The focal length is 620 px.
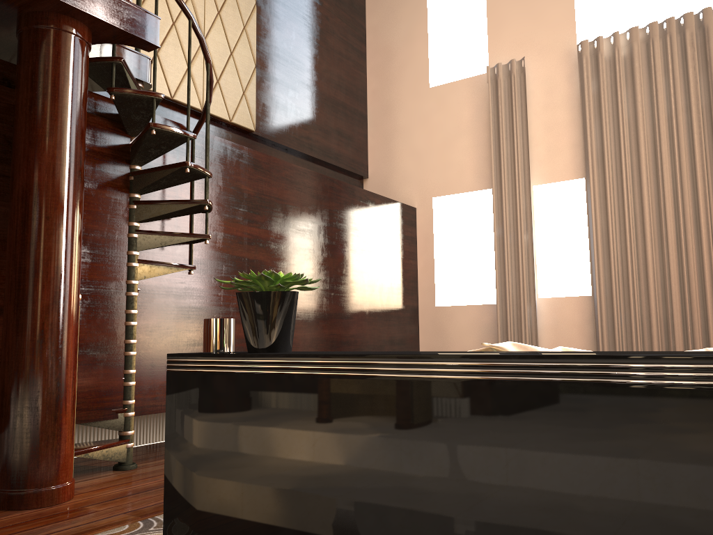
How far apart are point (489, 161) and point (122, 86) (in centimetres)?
374

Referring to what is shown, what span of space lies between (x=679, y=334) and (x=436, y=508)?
4.55 m

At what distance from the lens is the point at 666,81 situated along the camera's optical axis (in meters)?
5.21

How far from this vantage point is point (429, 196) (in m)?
6.44

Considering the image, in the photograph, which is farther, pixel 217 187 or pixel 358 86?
pixel 358 86

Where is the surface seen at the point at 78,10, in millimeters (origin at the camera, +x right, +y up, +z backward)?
(-1275, 1176, -2831)

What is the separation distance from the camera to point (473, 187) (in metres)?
6.18

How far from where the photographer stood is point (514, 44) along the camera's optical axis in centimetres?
607

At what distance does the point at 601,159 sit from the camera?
5.45m

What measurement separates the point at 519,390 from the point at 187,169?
8.92ft

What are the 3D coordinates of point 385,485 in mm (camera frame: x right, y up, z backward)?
(55, -415, -1179)

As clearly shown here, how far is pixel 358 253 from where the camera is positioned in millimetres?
5515

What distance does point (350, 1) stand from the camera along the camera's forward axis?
270 inches

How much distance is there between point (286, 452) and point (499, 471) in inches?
18.7

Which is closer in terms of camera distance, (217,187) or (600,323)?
(217,187)

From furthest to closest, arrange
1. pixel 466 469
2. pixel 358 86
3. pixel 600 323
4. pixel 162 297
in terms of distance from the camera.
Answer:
pixel 358 86 → pixel 600 323 → pixel 162 297 → pixel 466 469

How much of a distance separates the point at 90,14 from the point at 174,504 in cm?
236

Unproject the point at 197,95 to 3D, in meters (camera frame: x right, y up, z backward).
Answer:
(-1.24, 1.34, -4.81)

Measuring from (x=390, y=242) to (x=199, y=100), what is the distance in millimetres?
2231

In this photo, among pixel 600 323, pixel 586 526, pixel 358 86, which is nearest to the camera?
pixel 586 526

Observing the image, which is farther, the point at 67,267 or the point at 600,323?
the point at 600,323

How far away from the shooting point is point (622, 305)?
5252mm

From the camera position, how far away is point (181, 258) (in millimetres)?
3831
